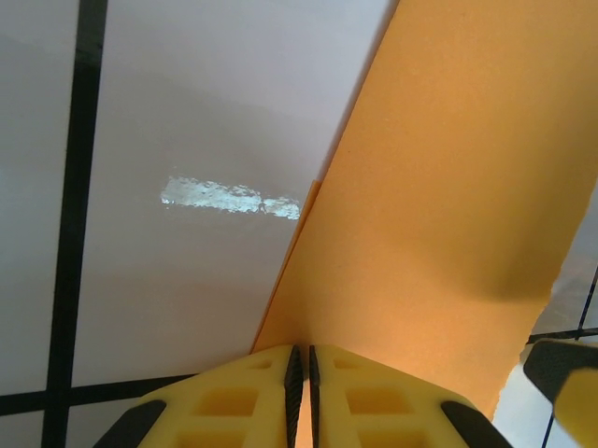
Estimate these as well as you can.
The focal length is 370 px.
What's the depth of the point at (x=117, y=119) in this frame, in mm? 64 millimetres.
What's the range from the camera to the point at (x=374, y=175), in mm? 92 millimetres.
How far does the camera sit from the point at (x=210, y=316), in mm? 80 millimetres.
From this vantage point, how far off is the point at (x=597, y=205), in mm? 149 millimetres.
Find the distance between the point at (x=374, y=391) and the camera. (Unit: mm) 72 millimetres.
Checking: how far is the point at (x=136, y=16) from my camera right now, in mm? 62 millimetres.
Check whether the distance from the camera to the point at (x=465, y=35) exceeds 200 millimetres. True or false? False.
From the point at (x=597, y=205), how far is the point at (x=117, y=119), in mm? 175 millimetres.
